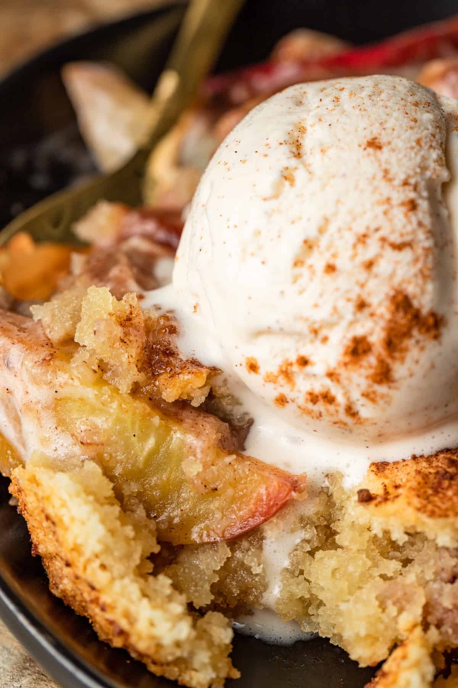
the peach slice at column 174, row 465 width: 2 cm
